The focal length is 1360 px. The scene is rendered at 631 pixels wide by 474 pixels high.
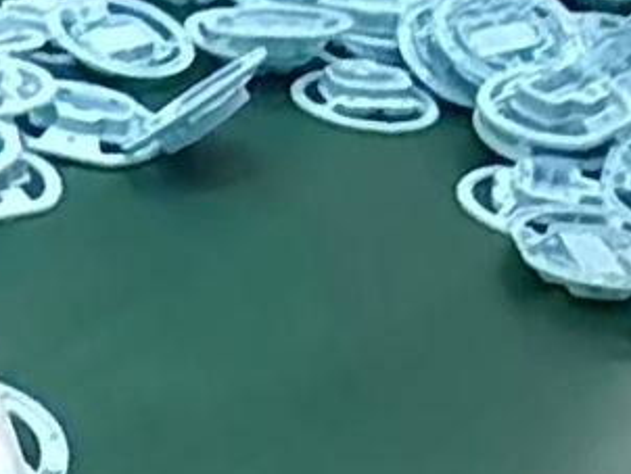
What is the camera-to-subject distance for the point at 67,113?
2.823 feet

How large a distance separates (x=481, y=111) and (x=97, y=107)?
0.874 feet

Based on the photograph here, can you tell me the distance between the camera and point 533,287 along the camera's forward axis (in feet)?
2.60

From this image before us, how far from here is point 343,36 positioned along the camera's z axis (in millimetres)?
1074

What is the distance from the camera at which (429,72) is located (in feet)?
3.36

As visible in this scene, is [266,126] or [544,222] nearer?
[544,222]

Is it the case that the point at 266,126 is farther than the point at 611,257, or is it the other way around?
the point at 266,126

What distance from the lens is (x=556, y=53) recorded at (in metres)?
1.02

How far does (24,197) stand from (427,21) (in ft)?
1.27

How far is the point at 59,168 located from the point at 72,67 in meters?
0.16

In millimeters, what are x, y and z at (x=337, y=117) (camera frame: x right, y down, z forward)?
(15, -85, 972)

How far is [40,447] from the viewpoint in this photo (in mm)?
553

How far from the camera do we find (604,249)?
0.81 meters

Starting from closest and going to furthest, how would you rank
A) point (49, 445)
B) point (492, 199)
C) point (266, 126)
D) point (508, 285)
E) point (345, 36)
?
point (49, 445) < point (508, 285) < point (492, 199) < point (266, 126) < point (345, 36)

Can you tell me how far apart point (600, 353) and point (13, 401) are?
0.36 meters

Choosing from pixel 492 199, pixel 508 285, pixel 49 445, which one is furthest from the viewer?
pixel 492 199

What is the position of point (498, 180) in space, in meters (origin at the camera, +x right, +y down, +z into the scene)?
(0.119, -0.037, 0.894)

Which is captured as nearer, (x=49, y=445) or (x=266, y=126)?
(x=49, y=445)

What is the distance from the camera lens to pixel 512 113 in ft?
3.05

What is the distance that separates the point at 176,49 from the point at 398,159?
0.20 m

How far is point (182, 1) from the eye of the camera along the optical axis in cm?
114.9

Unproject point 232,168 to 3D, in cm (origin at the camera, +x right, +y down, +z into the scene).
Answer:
(-5.6, -4.6, 91.7)

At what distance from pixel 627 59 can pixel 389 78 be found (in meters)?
0.18
